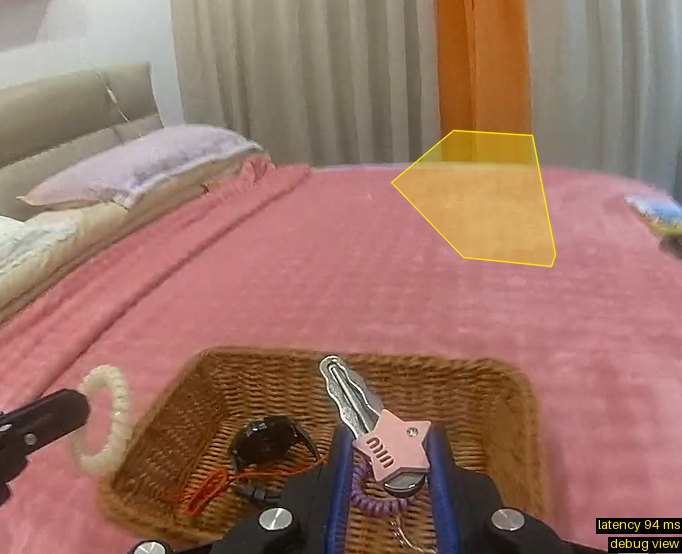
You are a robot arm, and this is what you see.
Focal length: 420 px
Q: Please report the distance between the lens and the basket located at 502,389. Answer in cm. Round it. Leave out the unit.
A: 28
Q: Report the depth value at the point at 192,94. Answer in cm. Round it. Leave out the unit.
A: 212
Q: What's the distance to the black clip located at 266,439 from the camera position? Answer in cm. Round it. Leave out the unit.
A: 27
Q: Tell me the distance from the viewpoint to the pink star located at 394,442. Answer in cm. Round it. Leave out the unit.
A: 13
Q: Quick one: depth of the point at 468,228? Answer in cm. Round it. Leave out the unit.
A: 73
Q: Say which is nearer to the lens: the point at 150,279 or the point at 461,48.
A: point at 150,279
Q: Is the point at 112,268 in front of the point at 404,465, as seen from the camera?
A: no
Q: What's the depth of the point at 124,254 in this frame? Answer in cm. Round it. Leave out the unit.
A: 82
